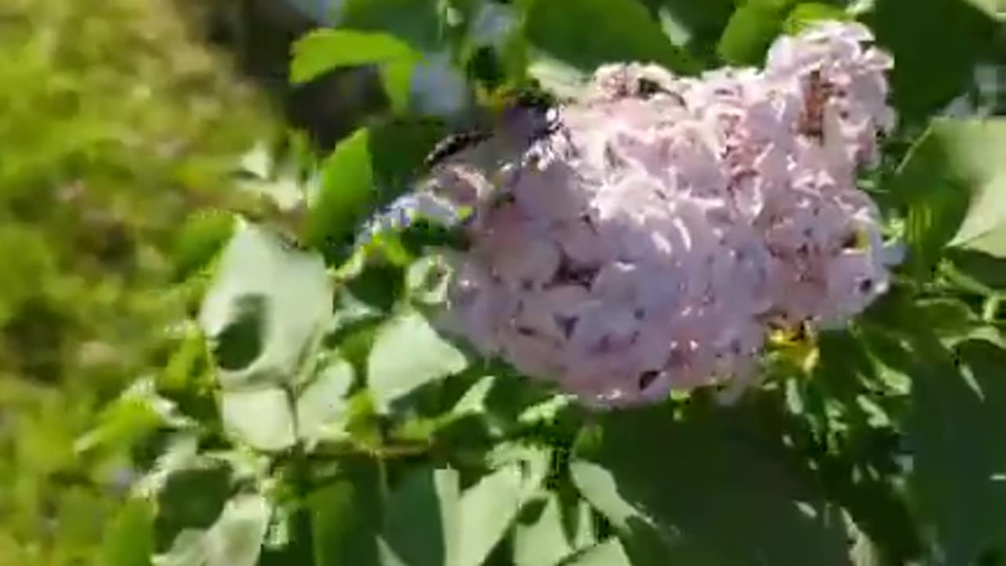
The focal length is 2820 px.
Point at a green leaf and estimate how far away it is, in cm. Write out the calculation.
Pixel: (264, 307)
Edge pixels: (250, 386), (277, 237)
Apparent span = sqrt((277 - 250)^2 + (386 - 237)^2) = 151 px
Real span: about 5.5 cm
Depth = focal length * real span / apparent span = 2820 * 5.5 / 151 = 102.7 cm
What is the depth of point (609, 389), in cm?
92.4
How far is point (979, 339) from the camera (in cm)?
99.2
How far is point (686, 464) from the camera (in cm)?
95.9
